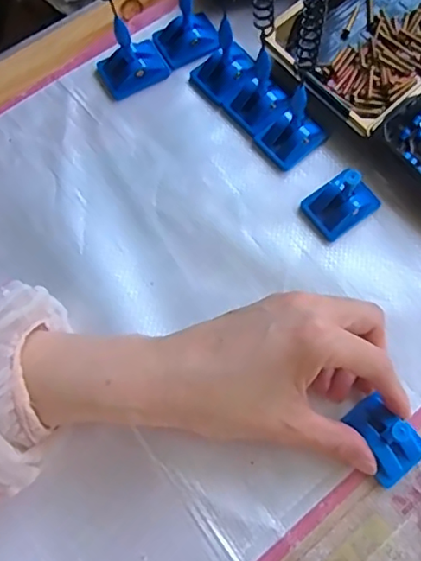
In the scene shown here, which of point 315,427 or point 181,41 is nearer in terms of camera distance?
point 315,427

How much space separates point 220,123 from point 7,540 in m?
0.284

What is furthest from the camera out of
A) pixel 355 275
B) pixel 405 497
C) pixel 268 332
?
pixel 355 275

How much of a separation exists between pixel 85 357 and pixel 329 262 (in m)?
0.161

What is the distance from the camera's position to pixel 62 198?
38.5 cm

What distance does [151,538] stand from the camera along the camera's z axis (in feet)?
1.080

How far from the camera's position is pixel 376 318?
0.328 meters

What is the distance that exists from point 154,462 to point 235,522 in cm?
5.6

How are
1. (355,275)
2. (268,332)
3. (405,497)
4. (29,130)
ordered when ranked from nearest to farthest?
1. (268,332)
2. (405,497)
3. (355,275)
4. (29,130)

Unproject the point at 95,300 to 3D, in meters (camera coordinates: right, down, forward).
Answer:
(-0.070, 0.011, 0.366)

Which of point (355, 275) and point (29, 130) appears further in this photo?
point (29, 130)

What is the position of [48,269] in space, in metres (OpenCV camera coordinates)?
(-0.100, -0.008, 0.370)

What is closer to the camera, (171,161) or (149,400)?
(149,400)

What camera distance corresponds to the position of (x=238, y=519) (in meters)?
0.330

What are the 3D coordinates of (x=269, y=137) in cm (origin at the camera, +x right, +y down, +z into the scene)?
(4.0, -9.8, 38.9)

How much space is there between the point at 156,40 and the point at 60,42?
72 millimetres

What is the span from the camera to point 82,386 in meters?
0.302

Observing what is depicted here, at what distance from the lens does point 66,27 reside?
0.428 m

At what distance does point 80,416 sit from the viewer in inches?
11.98

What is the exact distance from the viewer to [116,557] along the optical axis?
1.080ft

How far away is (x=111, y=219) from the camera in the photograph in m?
0.380

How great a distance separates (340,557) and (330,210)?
0.652 feet

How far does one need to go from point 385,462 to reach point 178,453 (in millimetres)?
116
